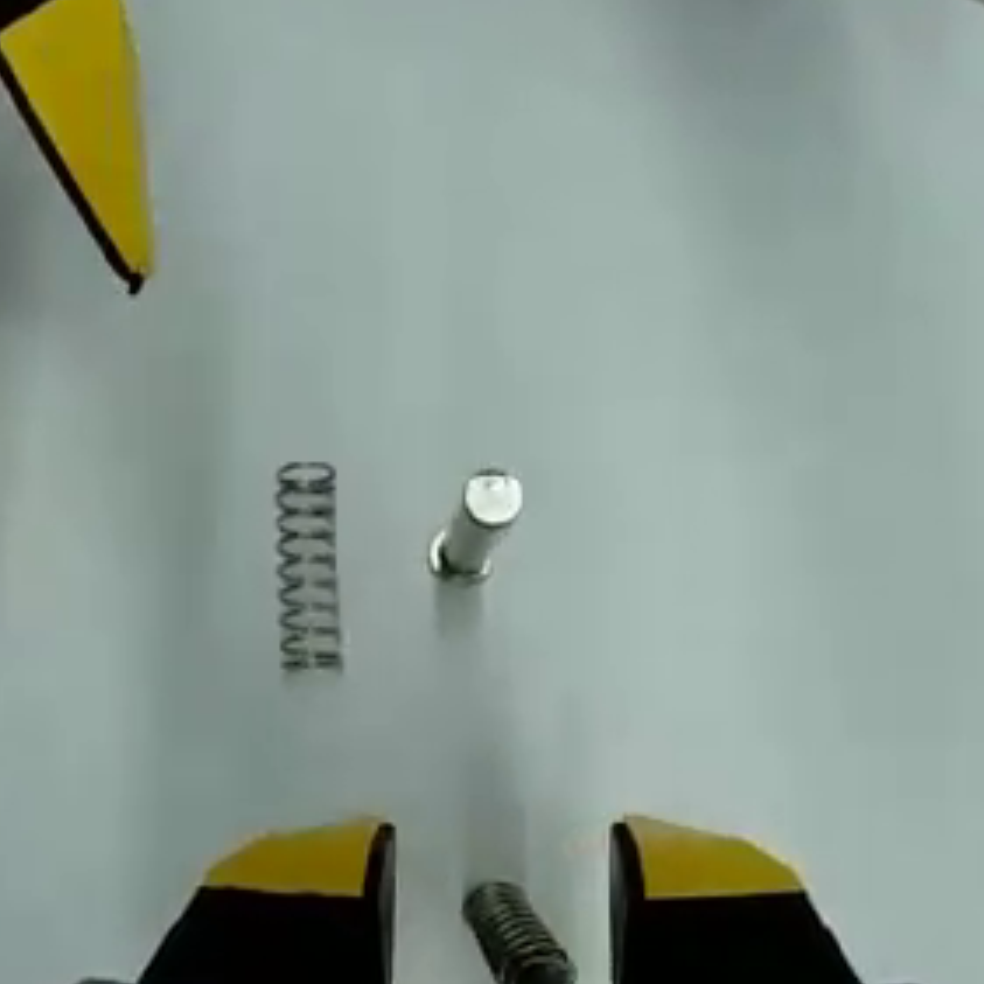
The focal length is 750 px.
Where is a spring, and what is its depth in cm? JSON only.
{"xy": [313, 642], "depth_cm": 18.2}
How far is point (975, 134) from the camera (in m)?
0.30
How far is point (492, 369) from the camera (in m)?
0.21
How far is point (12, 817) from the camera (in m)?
0.16
